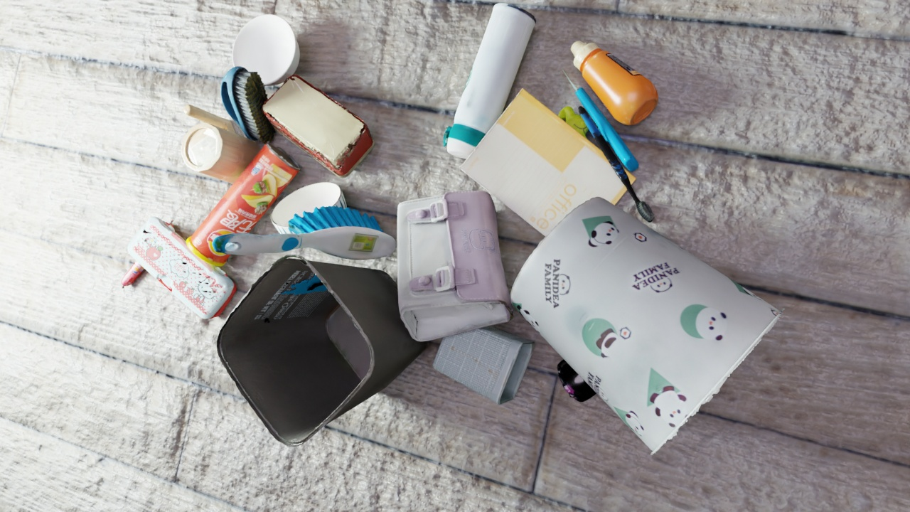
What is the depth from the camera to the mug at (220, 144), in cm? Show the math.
Edge pixels: (184, 135), (252, 160)
True size across the view ≈ 11.8 cm
Size in pixels = √((252 − 184)² + (160 − 135)²) = 72 px
Focal length ≈ 650 px
Distance = focal length × true size ÷ size in pixels = 650 × 11.8 ÷ 72 = 106.5 cm
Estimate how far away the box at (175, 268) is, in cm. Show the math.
Edge pixels: (138, 231), (226, 307)
True size across the view ≈ 19.6 cm
Size in pixels = √((226 − 138)² + (307 − 231)²) = 116 px
Distance = focal length × true size ÷ size in pixels = 650 × 19.6 ÷ 116 = 109.8 cm
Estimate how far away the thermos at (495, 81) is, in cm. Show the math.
Edge pixels: (518, 7), (459, 158)
True size across the view ≈ 23.9 cm
Size in pixels = √((518 − 459)² + (158 − 7)²) = 162 px
Distance = focal length × true size ÷ size in pixels = 650 × 23.9 ÷ 162 = 95.9 cm
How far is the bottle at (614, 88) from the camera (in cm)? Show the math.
Edge pixels: (573, 42), (648, 116)
True size across the view ≈ 14.7 cm
Size in pixels = √((648 − 573)² + (116 − 42)²) = 105 px
Distance = focal length × true size ÷ size in pixels = 650 × 14.7 ÷ 105 = 91.0 cm
